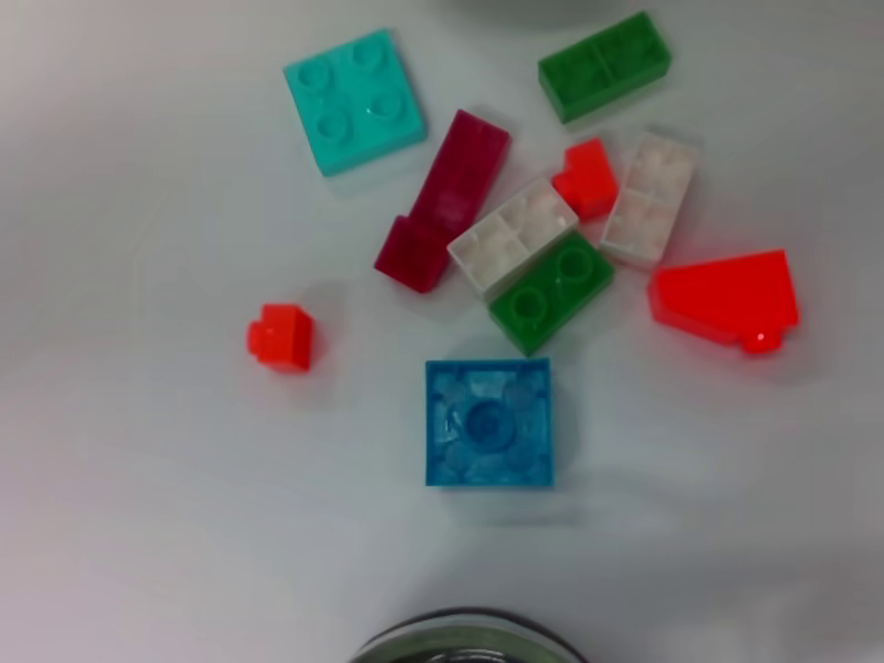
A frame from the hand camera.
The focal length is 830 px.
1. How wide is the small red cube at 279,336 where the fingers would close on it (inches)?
0.7 inches.
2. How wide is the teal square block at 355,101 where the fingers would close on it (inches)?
1.2 inches.
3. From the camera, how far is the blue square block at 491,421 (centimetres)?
20.9 centimetres.
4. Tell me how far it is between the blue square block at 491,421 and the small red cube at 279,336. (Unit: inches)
2.3 inches.
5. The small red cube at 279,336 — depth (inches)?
8.4 inches.
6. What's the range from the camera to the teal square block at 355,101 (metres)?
0.231 metres.
